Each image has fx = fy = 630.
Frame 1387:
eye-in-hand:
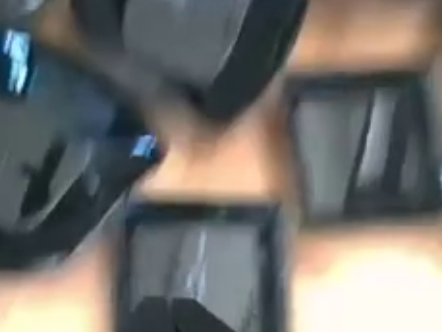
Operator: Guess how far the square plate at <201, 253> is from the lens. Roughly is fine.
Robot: 208 mm
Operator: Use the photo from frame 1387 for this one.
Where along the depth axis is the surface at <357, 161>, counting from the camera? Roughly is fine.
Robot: 229 mm
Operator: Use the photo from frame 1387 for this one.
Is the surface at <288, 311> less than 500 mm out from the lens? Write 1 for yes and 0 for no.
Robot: 1
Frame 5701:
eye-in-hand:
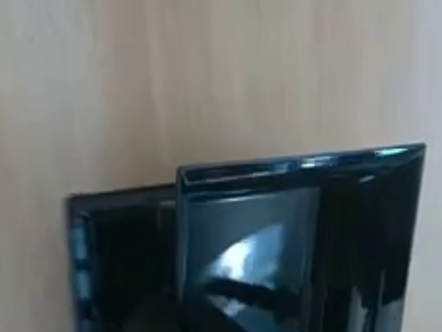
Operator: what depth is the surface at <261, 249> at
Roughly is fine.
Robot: 132 mm
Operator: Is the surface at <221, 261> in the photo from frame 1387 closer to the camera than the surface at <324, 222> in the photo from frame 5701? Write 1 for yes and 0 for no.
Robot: 0
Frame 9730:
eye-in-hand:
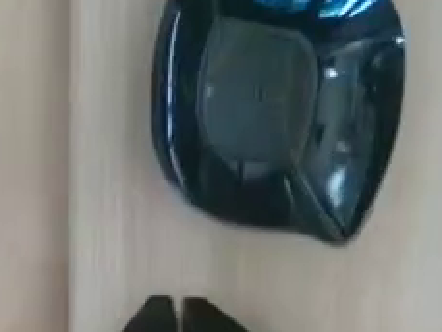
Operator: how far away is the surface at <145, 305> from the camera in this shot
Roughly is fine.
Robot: 96 mm
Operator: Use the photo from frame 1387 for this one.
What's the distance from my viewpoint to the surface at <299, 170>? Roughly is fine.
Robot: 226 mm
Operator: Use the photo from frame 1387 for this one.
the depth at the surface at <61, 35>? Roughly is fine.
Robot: 220 mm
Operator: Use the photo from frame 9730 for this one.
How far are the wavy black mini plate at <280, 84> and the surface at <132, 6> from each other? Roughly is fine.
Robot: 74 mm
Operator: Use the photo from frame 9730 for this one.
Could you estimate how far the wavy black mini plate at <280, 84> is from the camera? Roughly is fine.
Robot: 236 mm
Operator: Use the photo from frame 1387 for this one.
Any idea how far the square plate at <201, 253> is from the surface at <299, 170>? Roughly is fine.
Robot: 46 mm
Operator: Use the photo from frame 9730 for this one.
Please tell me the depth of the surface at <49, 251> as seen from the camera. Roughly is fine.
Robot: 268 mm
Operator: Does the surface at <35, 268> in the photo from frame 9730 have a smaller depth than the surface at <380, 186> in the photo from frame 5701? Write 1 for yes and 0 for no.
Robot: 0
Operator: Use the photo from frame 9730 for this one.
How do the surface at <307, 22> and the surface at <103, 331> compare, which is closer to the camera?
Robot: the surface at <307, 22>
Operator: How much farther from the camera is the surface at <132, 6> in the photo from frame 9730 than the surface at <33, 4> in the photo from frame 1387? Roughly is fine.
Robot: 47 mm
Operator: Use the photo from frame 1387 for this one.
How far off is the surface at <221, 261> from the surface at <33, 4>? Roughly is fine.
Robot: 110 mm
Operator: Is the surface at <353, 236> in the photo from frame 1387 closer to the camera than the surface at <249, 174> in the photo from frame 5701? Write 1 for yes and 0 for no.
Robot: 0
